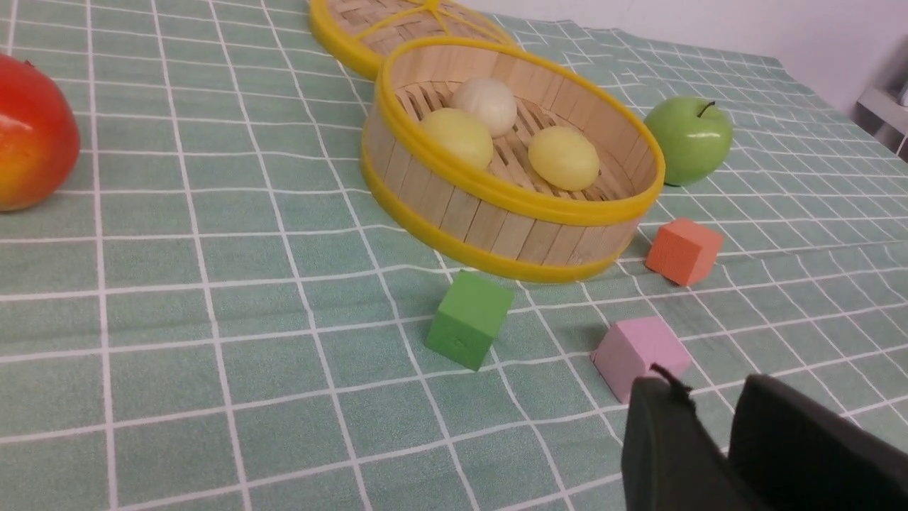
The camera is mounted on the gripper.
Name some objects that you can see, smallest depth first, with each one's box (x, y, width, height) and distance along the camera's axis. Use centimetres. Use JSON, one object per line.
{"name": "red apple", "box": [0, 54, 80, 157], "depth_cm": 30.4}
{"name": "green cube", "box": [424, 270, 90, 101], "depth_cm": 33.5}
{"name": "pink cube", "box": [591, 316, 100, 88], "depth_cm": 36.0}
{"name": "round wooden steamer basket", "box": [361, 38, 304, 244], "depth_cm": 39.0}
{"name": "yellow egg", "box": [420, 108, 74, 61], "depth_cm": 41.4}
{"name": "orange cube", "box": [645, 218, 78, 68], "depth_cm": 46.0}
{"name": "yellow egg", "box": [528, 126, 72, 66], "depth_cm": 46.2}
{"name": "white egg", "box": [450, 77, 67, 60], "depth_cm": 46.8}
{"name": "green apple", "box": [644, 96, 89, 90], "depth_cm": 53.9}

